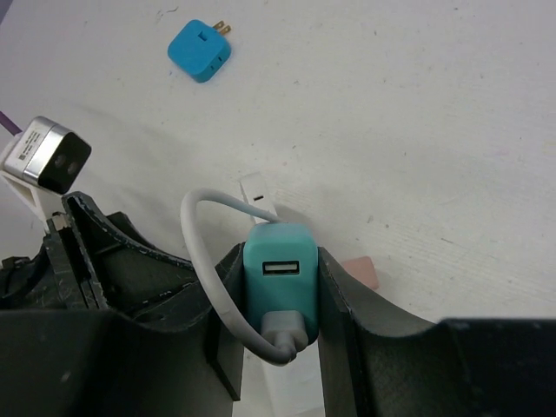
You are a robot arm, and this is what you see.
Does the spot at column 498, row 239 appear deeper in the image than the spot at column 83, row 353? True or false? true
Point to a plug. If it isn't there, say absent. column 280, row 274
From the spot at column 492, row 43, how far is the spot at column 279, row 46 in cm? 20.1 centimeters
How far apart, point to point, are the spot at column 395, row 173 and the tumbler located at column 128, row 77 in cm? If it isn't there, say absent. absent
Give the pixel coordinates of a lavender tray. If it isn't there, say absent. absent
